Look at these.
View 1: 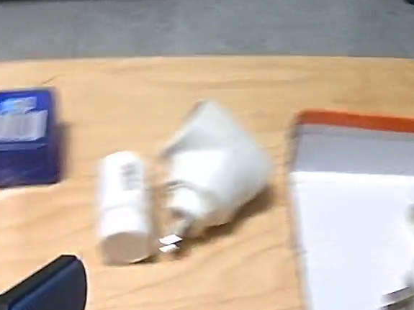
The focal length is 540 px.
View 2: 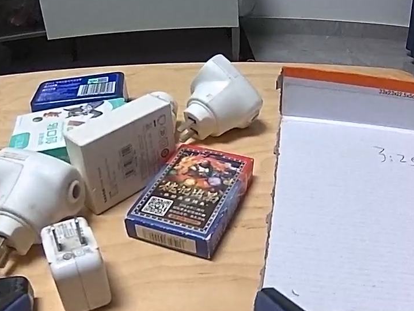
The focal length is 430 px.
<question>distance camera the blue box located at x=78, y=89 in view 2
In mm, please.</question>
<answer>380 millimeters</answer>
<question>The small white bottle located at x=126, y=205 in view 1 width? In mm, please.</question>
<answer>29 millimeters</answer>
